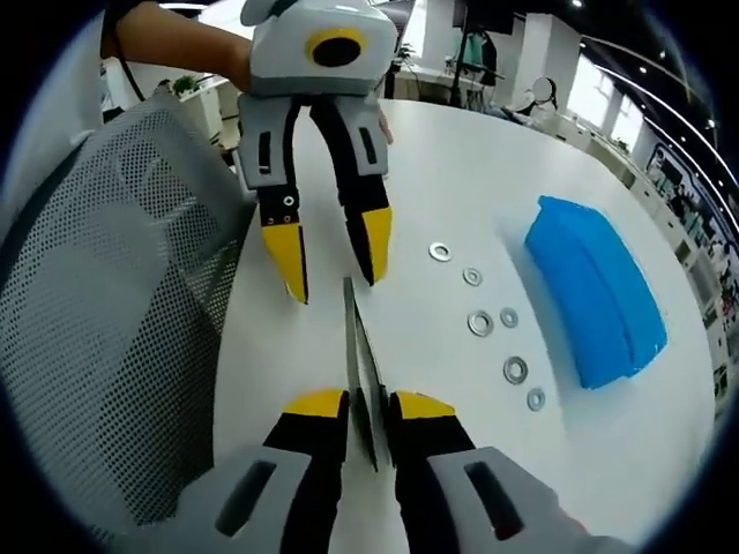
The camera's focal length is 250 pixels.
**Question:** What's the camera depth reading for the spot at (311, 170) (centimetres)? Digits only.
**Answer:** 25.9

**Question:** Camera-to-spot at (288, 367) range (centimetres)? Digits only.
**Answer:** 13.1

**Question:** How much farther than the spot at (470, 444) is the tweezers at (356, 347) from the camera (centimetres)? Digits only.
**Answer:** 8.0

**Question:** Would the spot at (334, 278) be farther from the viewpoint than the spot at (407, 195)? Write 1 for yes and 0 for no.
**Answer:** 0

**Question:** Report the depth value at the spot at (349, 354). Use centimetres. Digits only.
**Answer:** 13.9

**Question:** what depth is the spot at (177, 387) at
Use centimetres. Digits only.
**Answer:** 11.6

